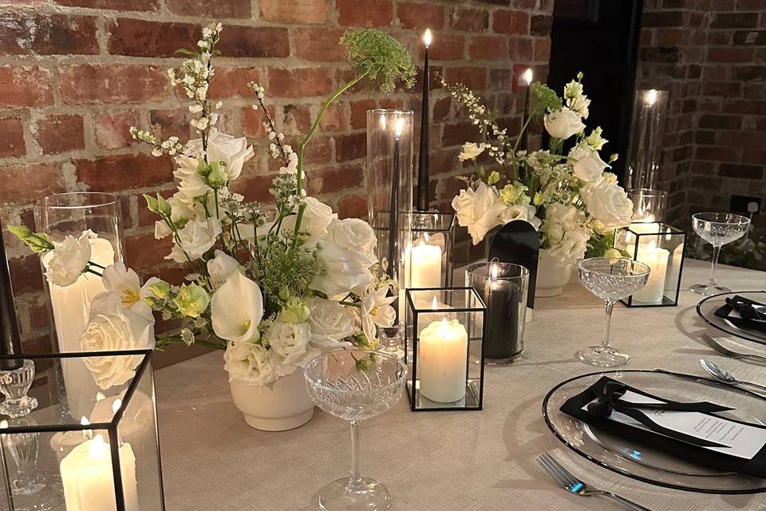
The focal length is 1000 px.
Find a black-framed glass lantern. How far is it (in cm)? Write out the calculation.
Pixel: (444, 348)
Edges: (444, 287), (446, 409)
Apparent span = √((446 - 444)² + (409 - 287)²) = 122 px
True span ≈ 15.3 cm
Distance from the camera = focal length · true span / apparent span = 1000 · 15.3 / 122 = 125.4 cm
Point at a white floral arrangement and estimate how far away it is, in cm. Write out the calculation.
Pixel: (244, 244)
Edges: (110, 385), (410, 59)
Apparent span = √((410 - 110)² + (385 - 59)²) = 443 px
True span ≈ 50.5 cm
Distance from the camera = focal length · true span / apparent span = 1000 · 50.5 / 443 = 114.0 cm
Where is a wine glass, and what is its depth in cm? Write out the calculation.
Pixel: (610, 291)
Edges: (602, 366), (615, 258)
Apparent span = √((615 - 602)² + (366 - 258)²) = 109 px
True span ≈ 15.3 cm
Distance from the camera = focal length · true span / apparent span = 1000 · 15.3 / 109 = 140.4 cm
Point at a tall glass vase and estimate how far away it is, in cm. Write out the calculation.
Pixel: (392, 200)
Edges: (388, 109), (400, 354)
Apparent span = √((400 - 388)² + (354 - 109)²) = 245 px
True span ≈ 33.9 cm
Distance from the camera = focal length · true span / apparent span = 1000 · 33.9 / 245 = 138.4 cm
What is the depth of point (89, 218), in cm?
118.8
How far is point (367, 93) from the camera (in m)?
1.701
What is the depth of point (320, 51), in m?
1.584
